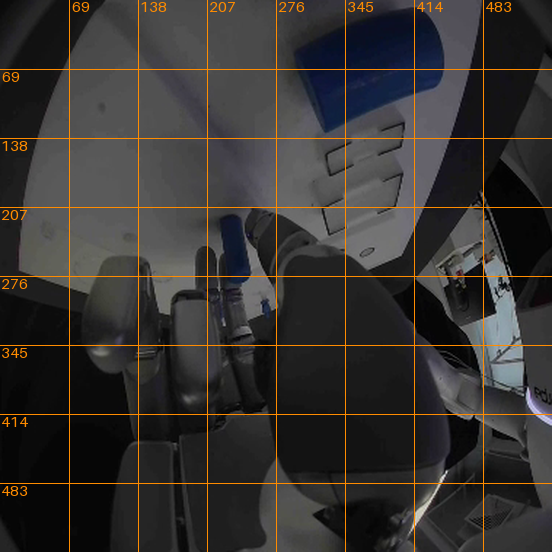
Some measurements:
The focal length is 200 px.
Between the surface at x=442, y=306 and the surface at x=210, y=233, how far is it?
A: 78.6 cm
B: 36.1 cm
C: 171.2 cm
C
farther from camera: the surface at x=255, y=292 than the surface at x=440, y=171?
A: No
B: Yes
B
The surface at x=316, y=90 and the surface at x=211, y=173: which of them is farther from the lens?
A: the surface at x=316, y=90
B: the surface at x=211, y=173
B
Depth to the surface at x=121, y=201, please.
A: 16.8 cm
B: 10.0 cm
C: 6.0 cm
B
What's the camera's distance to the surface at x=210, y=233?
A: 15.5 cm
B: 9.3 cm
A
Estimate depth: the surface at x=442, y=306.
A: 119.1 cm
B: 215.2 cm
A
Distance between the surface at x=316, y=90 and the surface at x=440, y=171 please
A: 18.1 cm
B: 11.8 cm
A
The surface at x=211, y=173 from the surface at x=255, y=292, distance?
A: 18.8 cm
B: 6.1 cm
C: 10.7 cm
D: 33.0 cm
A
